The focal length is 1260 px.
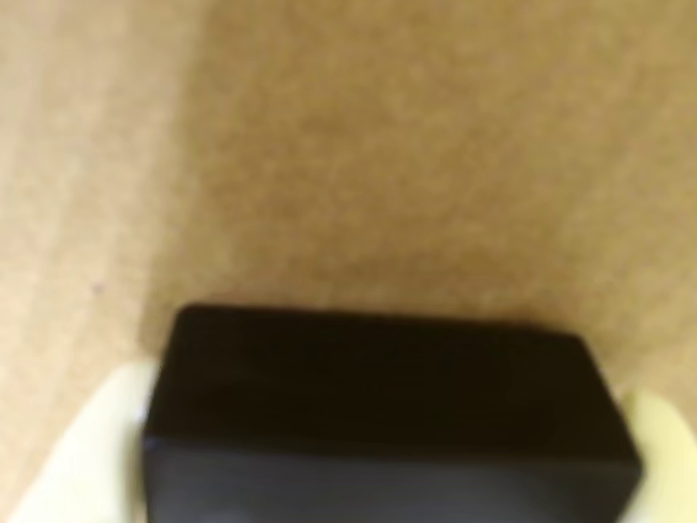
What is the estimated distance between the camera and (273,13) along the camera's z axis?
9.3 centimetres

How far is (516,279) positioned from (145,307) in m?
0.033

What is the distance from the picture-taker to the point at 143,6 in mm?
92

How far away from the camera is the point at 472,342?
0.110m

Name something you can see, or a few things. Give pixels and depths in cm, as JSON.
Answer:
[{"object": "black block", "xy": [386, 440], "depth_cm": 9.7}]

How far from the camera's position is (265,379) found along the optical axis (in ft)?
0.333

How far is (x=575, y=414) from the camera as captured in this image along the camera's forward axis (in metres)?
0.103

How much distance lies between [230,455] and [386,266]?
2.3 cm

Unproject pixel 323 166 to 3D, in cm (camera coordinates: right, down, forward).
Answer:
(-0.2, -0.8, 10.2)

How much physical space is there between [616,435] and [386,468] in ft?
0.063

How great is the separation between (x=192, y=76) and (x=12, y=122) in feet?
0.048

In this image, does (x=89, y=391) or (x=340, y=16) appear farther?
(x=89, y=391)

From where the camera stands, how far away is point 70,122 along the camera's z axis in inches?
3.82

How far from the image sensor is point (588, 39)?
97 mm

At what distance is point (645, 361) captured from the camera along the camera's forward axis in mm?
120

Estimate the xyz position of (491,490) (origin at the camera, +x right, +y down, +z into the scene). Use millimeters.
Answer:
(11, 18, 100)
